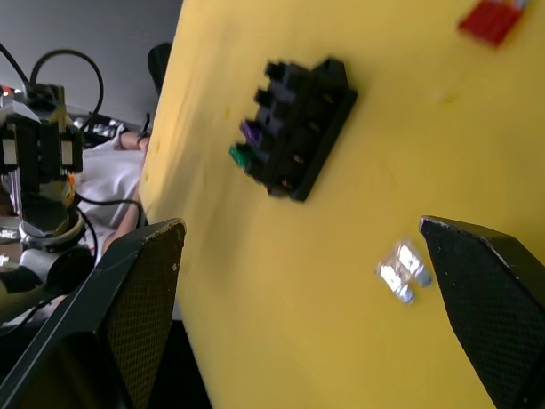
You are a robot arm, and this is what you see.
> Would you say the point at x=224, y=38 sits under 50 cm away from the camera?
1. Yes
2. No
1
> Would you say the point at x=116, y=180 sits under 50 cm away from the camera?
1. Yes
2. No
2
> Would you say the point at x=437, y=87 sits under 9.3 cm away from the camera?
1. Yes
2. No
2
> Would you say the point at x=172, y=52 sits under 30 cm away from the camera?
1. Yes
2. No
2
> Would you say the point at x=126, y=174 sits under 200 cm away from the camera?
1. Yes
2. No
1
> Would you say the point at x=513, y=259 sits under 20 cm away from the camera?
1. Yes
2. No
1
